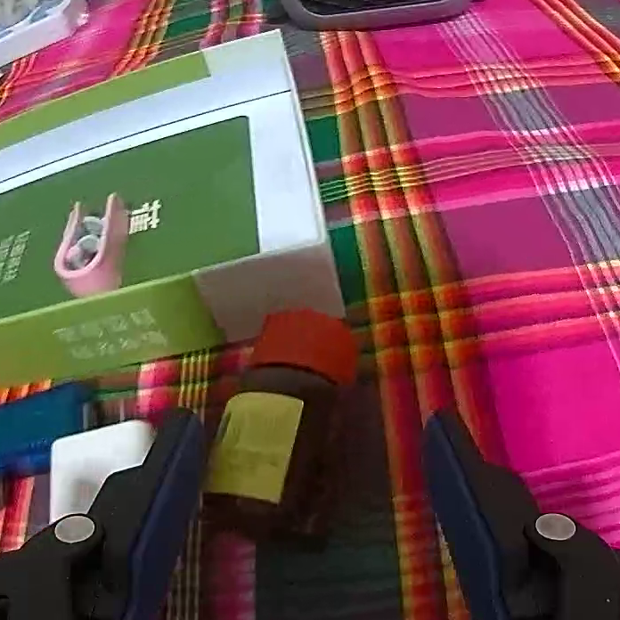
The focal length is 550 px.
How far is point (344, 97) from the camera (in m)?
0.250
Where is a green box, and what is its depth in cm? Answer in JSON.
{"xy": [235, 275], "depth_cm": 14.7}
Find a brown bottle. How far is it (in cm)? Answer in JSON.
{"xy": [270, 485], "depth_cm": 11.2}
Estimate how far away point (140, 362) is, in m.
0.171
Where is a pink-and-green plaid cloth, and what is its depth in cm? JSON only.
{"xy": [587, 251], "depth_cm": 16.5}
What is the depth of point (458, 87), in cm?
24.3
